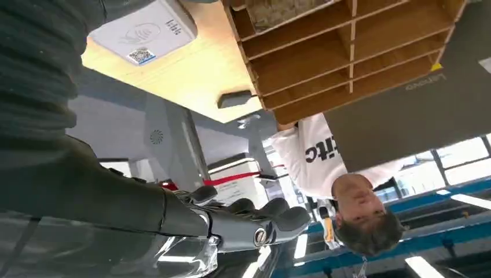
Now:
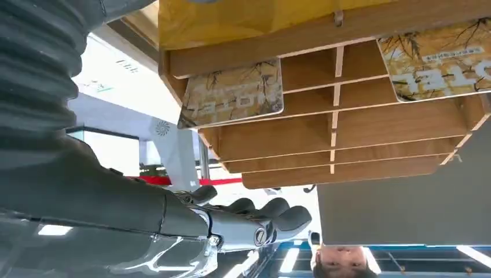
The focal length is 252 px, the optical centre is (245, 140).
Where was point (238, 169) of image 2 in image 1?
[273, 103]
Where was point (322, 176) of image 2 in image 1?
[343, 97]
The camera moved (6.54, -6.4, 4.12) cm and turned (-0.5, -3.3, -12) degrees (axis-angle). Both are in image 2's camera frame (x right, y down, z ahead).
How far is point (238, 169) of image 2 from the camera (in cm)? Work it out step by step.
In image 1: (273, 103)
Lens distortion: small
Corrected for the turn = (273, 103) rotated by (0.5, 3.3, 12) degrees = (295, 109)
Parallax in y = 109 − 169 = -60 px
Pixels from centre = 109 − 140 = -31 px
Depth = (focal length × move down − pixels from centre × move ahead) / parallax = (252 × (-6.4) − (-31) × 4.12) / (-60) = (-1612.8 − (-127.72)) / (-60) = -1485.08 / (-60) = 24.8 cm
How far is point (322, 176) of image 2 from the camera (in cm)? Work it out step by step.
In image 1: (343, 97)
Lens distortion: small
Corrected for the turn = (343, 97) rotated by (0.5, 3.3, 12) degrees = (367, 117)
Parallax in y = 117 − 176 = -59 px
Pixels from centre = 117 − 140 = -23 px
Depth = (focal length × move down − pixels from centre × move ahead) / parallax = (252 × (-6.4) − (-23) × 4.12) / (-59) = (-1612.8 − (-94.76)) / (-59) = -1518.04 / (-59) = 25.7 cm
